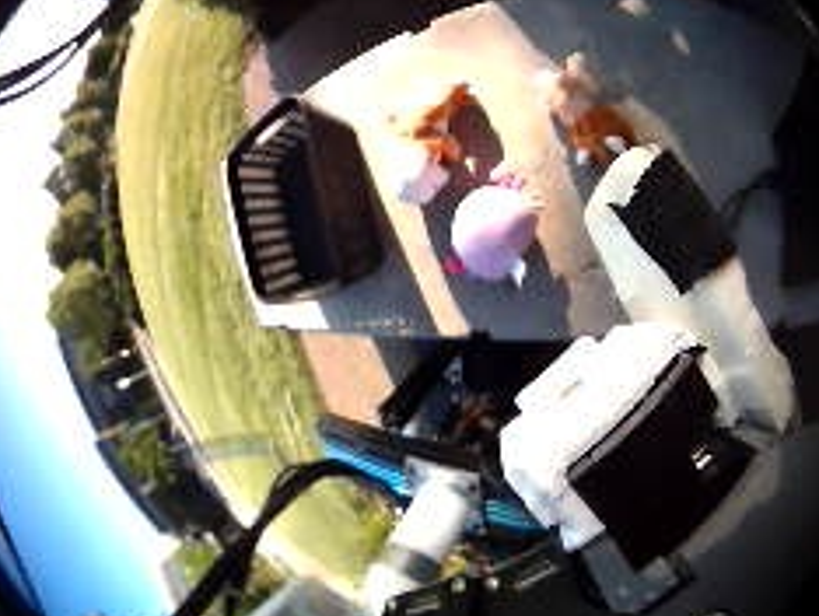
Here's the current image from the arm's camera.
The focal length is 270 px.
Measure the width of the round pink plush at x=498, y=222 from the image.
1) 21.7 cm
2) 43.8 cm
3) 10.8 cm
3)
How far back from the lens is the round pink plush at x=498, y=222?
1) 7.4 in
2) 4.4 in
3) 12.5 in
3)
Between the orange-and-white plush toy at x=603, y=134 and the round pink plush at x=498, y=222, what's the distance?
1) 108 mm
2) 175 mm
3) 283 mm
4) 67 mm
2)
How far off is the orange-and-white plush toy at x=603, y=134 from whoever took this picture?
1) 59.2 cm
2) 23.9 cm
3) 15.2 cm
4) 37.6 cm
2)
